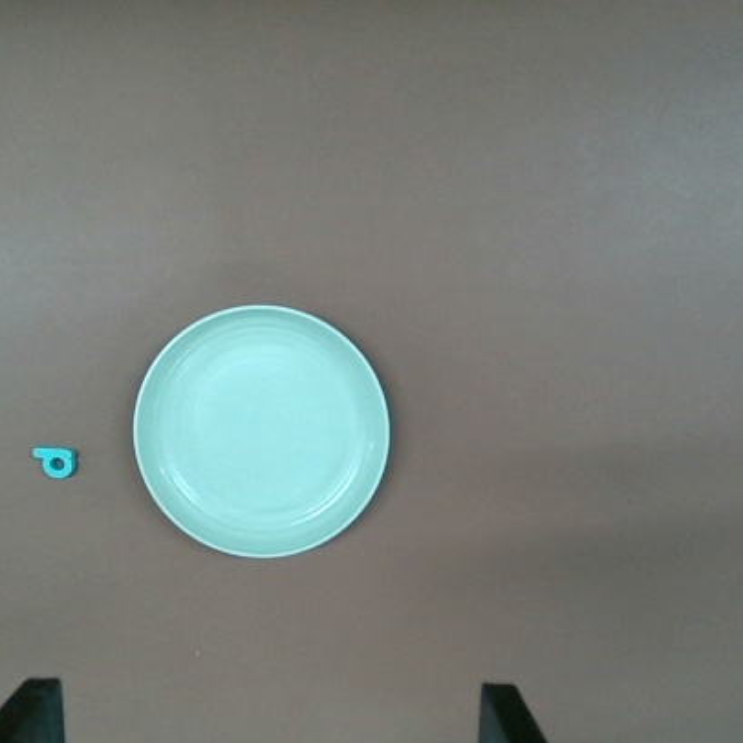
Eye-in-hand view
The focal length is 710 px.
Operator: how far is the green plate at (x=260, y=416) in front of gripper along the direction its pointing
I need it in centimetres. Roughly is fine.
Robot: 41
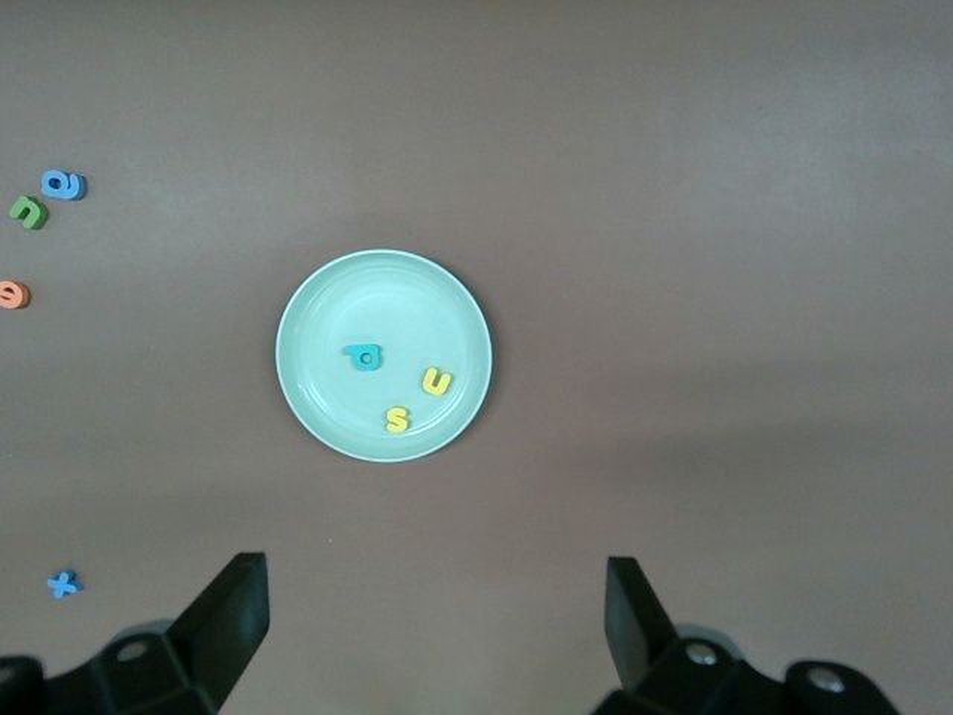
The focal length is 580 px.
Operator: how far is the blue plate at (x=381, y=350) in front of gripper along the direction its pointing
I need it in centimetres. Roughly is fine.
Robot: 39
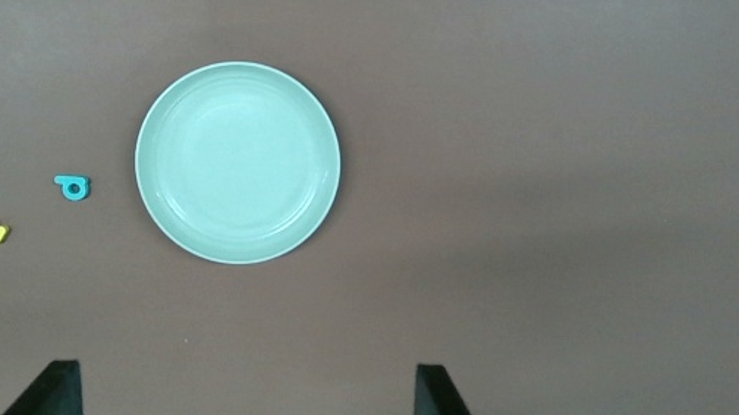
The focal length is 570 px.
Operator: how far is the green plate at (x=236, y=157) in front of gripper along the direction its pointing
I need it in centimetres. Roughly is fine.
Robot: 41
